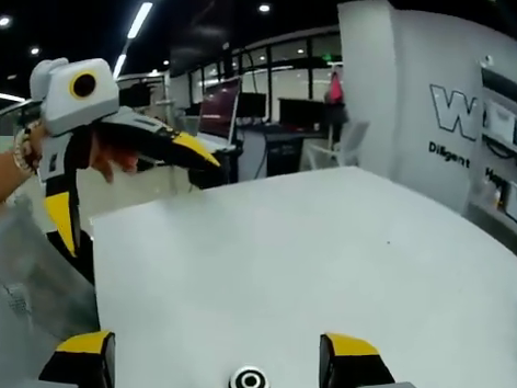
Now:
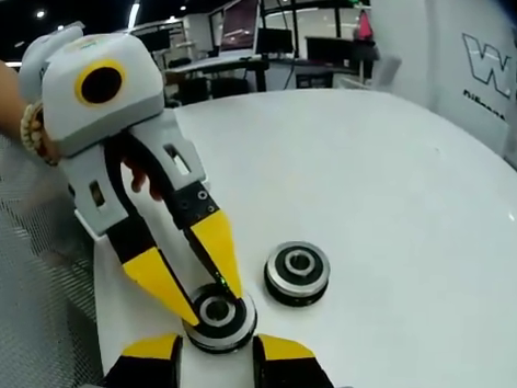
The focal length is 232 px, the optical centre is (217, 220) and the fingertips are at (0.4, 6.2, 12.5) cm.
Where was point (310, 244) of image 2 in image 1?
[260, 368]
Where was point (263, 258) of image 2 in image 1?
[227, 372]
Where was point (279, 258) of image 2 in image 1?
[238, 377]
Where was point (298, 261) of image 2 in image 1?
[250, 380]
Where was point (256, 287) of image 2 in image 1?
out of view
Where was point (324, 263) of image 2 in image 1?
[267, 382]
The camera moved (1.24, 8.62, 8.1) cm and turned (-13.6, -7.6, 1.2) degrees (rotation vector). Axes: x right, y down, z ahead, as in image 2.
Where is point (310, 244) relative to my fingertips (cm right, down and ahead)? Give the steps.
Match in image 1: (260, 368)
Lens distortion: too large to triangulate
Depth by eye ≈ 15.0 cm
Right of the camera ≈ 6.4 cm
Down from the camera ≈ 1.7 cm
From the fingertips = (right, down, depth) - fingertips = (6.4, 1.7, 15.0) - (0.4, 6.2, 12.5) = (6.0, -4.5, 2.5) cm
Between the fingers? no
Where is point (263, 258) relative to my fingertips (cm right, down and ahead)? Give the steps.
Match in image 1: (227, 372)
Lens distortion: too large to triangulate
Depth by eye ≈ 17.1 cm
Right of the camera = (x - centre x) × depth / focal length = (263 - 217) × 17.1 / 232 = 3.4 cm
Down from the camera = (y - centre y) × depth / focal length = (258 - 220) × 17.1 / 232 = 2.8 cm
From the fingertips = (right, down, depth) - fingertips = (3.4, 2.8, 17.1) - (0.4, 6.2, 12.5) = (3.0, -3.4, 4.6) cm
Between the fingers? no
